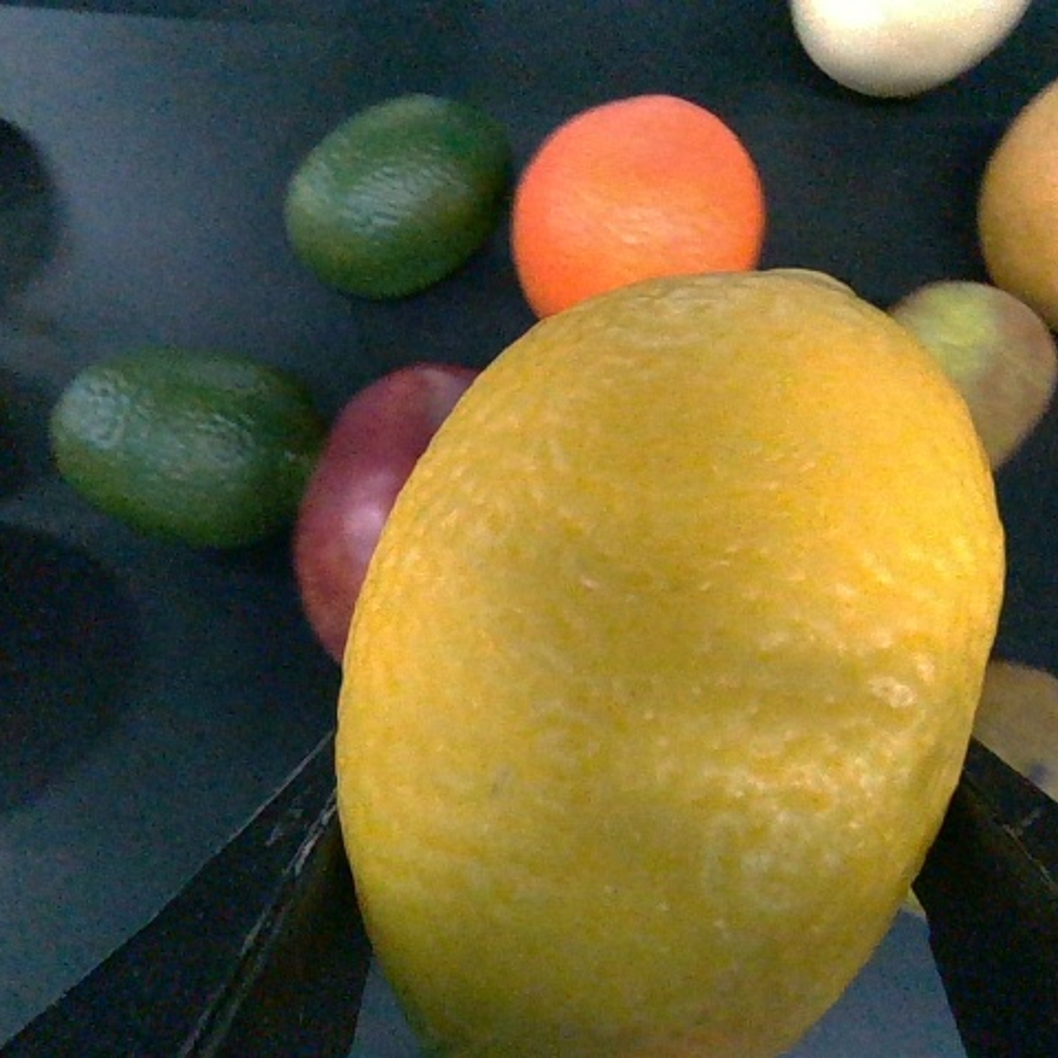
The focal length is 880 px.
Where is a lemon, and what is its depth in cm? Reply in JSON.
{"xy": [675, 684], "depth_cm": 6.6}
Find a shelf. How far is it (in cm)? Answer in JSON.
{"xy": [58, 880], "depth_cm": 23.2}
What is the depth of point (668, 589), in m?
0.067
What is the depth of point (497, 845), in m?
0.067
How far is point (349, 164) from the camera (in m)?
0.290
